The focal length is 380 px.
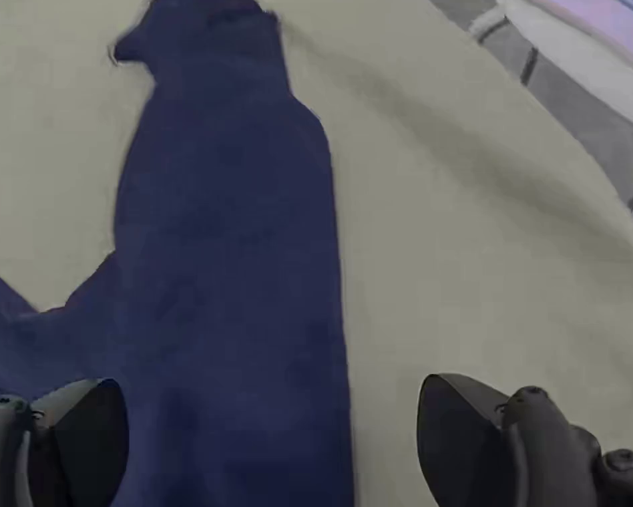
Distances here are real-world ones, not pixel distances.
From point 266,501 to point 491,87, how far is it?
22.5 cm

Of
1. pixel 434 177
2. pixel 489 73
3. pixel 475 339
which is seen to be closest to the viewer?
pixel 475 339

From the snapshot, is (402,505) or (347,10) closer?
(402,505)

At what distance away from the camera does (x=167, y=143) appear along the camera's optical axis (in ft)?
0.579

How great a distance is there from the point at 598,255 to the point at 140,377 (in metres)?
0.203

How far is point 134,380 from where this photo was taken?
136mm

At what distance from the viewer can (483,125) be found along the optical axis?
0.177 meters

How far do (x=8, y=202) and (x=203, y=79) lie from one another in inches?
6.09

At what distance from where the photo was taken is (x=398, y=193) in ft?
0.547

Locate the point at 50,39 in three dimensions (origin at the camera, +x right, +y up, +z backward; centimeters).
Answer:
(-26.5, 21.3, -27.6)

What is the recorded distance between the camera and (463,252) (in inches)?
5.99

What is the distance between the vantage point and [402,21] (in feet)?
0.711

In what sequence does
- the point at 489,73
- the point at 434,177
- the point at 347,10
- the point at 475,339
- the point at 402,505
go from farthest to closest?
the point at 347,10 > the point at 489,73 > the point at 434,177 > the point at 475,339 > the point at 402,505

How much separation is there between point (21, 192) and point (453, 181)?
25.6 cm

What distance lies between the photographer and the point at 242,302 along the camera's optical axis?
5.75 inches

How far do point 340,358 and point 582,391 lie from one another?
3.95 inches

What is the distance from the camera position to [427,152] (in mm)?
174

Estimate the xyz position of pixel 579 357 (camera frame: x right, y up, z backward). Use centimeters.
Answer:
(10.7, -4.4, -12.9)

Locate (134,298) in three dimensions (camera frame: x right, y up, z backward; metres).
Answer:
(-0.076, -0.021, -0.148)

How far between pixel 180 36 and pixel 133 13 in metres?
0.115

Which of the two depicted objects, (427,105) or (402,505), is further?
(427,105)

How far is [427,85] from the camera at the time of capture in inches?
7.53

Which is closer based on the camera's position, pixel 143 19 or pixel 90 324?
pixel 90 324
